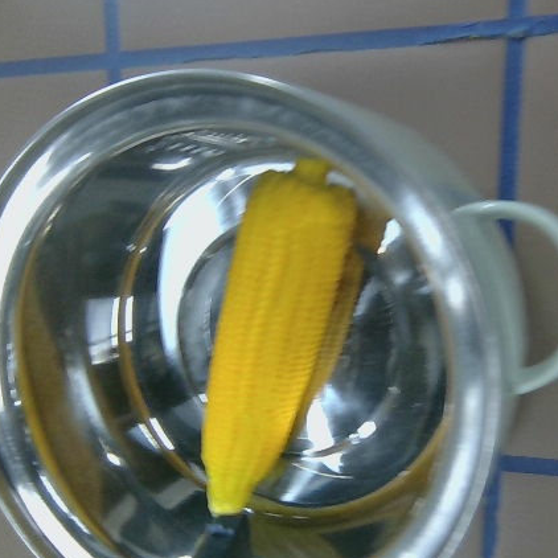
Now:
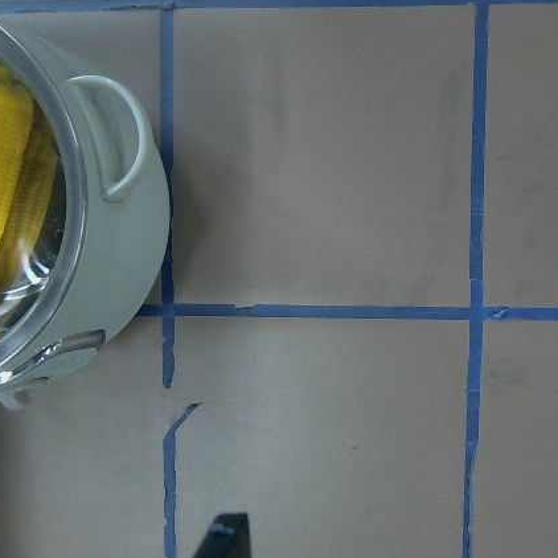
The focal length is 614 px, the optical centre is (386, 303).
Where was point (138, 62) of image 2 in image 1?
[466, 121]
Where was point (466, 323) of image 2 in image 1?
out of view
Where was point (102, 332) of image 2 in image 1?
hidden
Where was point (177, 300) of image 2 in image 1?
[507, 451]
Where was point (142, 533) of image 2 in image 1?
out of view
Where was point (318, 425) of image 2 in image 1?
out of view
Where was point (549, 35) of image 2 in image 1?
out of view
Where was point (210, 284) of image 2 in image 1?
[557, 434]
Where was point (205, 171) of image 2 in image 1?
out of view
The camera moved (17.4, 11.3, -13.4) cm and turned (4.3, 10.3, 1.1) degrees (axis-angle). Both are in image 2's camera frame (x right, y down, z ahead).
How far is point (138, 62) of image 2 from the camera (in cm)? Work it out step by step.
In image 1: (466, 121)
Lens distortion: small
Without the rotation = (466, 121) rotated by (-4.3, -10.3, -1.1) degrees = (352, 171)
Disparity in x = 352 − 138 = 214 px
Pixels from centre = 352 − 386 = -34 px
Depth = (focal length × move right − pixels from centre × move ahead) / disparity = (614 × 17.4 − (-34) × (-13.4)) / 214 = (10683.6 − 455.6) / 214 = 10228 / 214 = 47.8 cm
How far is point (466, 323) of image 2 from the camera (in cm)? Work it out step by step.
In image 1: out of view, so can't triangulate
Depth by eye ≈ 47.7 cm
